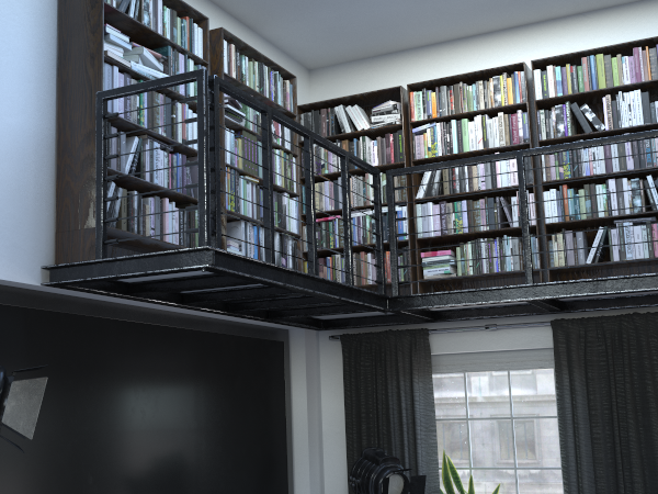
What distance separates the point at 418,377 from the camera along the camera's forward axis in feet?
22.9

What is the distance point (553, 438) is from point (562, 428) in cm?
25

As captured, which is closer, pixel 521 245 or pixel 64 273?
pixel 64 273

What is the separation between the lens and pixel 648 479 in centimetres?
629

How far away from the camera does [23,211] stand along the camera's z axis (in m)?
4.55

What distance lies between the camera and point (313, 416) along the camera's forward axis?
721 cm

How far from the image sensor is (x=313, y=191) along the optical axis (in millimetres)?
5382

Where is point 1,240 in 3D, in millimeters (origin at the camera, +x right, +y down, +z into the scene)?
(-1511, -28, 4396)

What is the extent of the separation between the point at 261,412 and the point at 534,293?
208 centimetres

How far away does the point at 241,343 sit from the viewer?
259 inches

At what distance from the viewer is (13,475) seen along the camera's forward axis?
447cm

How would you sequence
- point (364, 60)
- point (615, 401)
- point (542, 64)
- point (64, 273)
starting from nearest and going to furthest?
point (64, 273), point (615, 401), point (542, 64), point (364, 60)

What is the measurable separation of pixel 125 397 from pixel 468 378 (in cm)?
276

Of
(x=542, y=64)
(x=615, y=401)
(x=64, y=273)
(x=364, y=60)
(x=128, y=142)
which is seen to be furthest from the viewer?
(x=364, y=60)

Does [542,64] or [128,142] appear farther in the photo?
[542,64]

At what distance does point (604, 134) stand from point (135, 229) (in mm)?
3323

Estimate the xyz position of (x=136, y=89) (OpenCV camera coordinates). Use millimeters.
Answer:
(-915, -748, 4564)

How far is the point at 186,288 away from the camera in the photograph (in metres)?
4.99

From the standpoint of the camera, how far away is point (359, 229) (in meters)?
7.14

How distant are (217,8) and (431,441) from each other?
11.0 ft

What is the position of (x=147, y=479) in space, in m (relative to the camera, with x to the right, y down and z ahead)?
(-1.02, 1.31, 5.44)

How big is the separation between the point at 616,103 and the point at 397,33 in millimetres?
1652

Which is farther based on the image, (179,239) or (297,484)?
(297,484)
